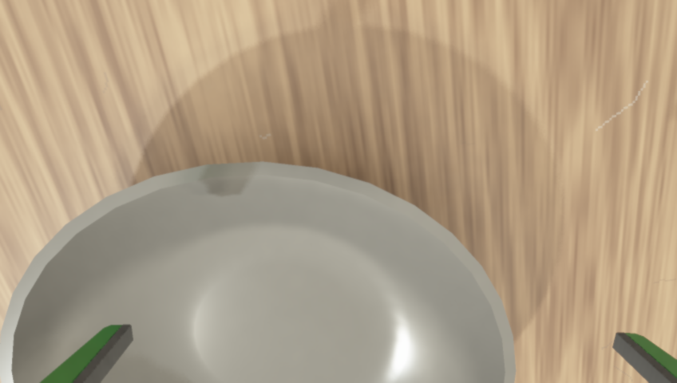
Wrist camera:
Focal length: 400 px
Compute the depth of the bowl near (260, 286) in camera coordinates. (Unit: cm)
12.8 cm.
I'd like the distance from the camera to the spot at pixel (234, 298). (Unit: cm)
12.9 cm.
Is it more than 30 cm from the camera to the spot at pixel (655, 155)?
No.
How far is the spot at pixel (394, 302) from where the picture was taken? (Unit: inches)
5.1 in.
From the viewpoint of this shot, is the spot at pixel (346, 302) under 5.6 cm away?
No.
